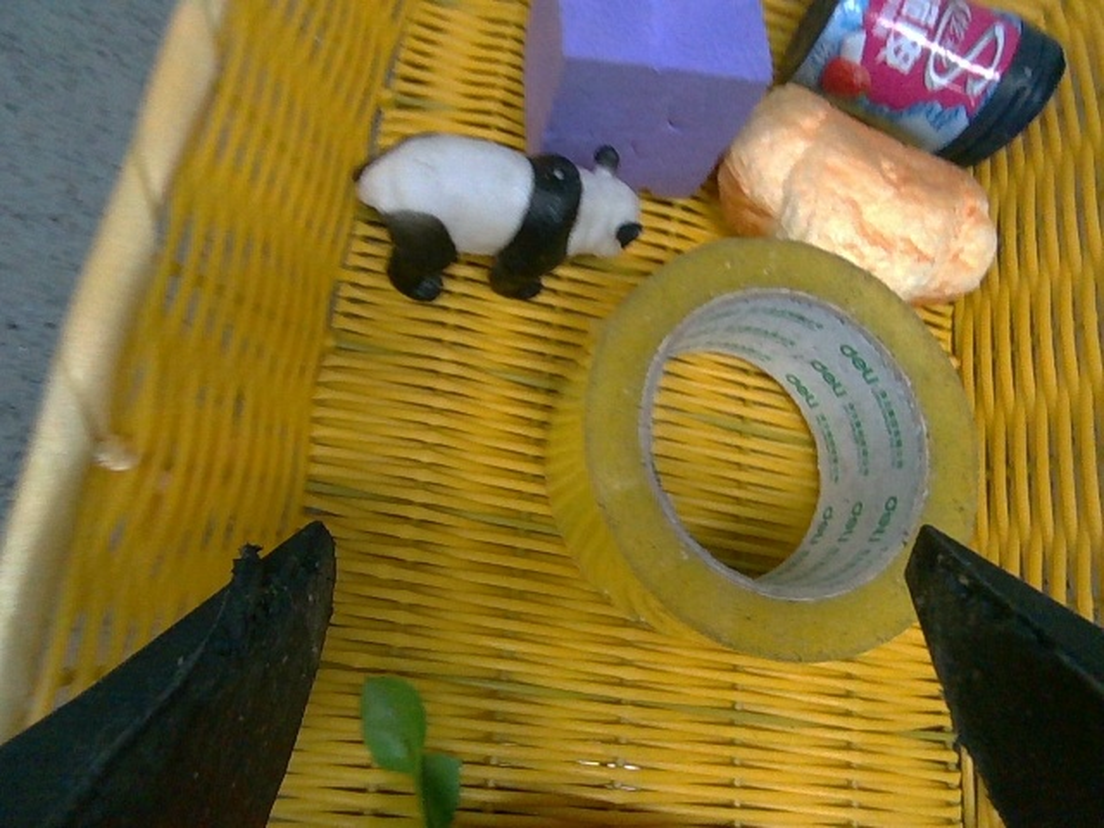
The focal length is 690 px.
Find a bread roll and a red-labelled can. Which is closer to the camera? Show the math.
Bread roll: pixel (865, 200), depth ≈ 19.7 cm
Red-labelled can: pixel (932, 59), depth ≈ 22.3 cm
Depths: 19.7 < 22.3
Answer: bread roll
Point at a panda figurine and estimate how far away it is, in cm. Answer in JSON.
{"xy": [499, 207], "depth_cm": 18.1}
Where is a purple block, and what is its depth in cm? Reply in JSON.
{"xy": [646, 80], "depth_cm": 17.9}
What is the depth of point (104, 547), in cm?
13.0
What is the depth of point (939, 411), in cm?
18.6
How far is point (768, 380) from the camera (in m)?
0.234
